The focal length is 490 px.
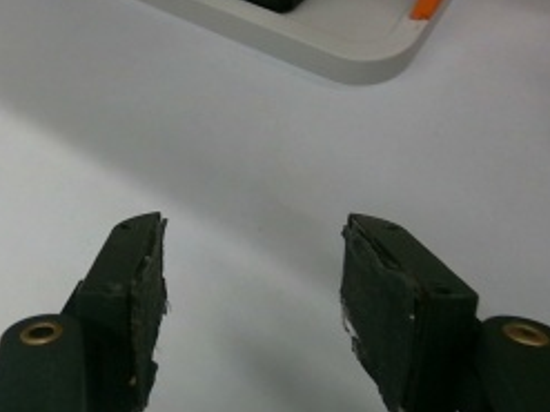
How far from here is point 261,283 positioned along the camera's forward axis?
147mm

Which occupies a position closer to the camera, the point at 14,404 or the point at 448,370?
the point at 14,404

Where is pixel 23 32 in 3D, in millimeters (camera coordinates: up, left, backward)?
(75, 109, -198)

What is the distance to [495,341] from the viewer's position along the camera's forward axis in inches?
2.71

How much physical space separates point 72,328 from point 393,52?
0.15m

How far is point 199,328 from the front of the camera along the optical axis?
0.14 metres

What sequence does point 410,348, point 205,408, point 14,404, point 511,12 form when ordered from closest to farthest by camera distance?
point 14,404 < point 410,348 < point 205,408 < point 511,12

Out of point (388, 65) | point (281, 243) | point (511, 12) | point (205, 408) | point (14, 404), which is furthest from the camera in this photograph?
point (511, 12)

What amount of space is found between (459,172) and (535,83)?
5.0 cm

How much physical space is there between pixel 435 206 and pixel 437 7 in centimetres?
7.6

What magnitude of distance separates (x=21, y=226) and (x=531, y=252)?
0.529 feet

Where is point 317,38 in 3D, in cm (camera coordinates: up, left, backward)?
(6.1, -1.5, -18.1)

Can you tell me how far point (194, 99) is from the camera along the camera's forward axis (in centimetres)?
18.1

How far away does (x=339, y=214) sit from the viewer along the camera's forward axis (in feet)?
0.52

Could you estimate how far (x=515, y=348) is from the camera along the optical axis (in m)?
0.07

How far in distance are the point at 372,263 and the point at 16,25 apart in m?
0.19

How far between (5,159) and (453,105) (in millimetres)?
162

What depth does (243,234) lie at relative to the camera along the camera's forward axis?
155 millimetres

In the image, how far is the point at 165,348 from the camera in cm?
13.6

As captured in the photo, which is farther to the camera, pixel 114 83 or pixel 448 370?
pixel 114 83

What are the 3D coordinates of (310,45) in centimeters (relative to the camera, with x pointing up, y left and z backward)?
(5.8, -1.2, -18.0)

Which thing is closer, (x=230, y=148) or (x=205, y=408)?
(x=205, y=408)

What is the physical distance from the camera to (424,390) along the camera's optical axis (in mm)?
75
